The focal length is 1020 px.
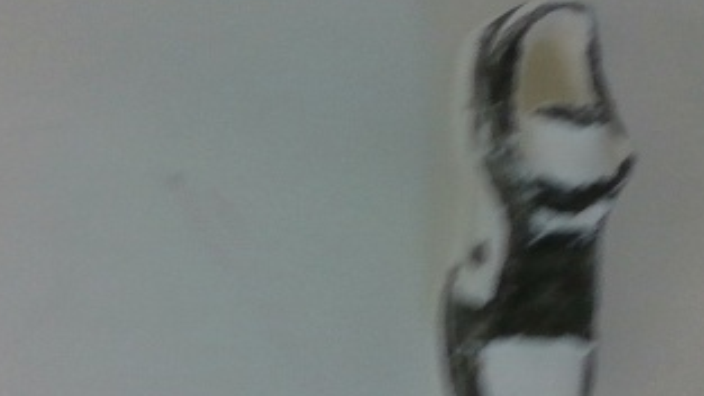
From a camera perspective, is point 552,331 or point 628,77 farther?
point 628,77

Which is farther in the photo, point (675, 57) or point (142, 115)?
point (675, 57)

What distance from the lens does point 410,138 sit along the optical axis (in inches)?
15.77

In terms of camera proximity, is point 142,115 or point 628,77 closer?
point 142,115

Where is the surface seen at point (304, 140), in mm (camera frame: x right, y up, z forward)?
(-18, 22, 392)

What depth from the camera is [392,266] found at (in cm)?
38.9

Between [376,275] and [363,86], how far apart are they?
75 mm

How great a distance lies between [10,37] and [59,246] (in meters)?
0.080

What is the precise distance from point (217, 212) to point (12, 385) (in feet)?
0.311

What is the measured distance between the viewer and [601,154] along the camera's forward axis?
326 millimetres

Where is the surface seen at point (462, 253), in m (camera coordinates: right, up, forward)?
(0.041, -0.020, 0.376)

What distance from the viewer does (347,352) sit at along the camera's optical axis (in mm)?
379

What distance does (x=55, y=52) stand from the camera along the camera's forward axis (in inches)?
14.98

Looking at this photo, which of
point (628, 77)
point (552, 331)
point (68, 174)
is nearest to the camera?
point (552, 331)

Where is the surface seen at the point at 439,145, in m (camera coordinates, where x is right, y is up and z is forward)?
(0.035, 0.021, 0.402)

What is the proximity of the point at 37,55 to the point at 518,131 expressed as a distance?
18.0cm

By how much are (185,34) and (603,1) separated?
0.174 metres

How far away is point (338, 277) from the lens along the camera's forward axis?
0.384m

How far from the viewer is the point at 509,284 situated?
0.336 metres

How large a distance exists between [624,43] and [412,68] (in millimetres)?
92

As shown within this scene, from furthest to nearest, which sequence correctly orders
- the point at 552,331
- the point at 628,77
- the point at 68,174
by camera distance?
1. the point at 628,77
2. the point at 68,174
3. the point at 552,331

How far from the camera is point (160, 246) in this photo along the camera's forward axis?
1.227ft

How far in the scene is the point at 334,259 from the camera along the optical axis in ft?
1.263
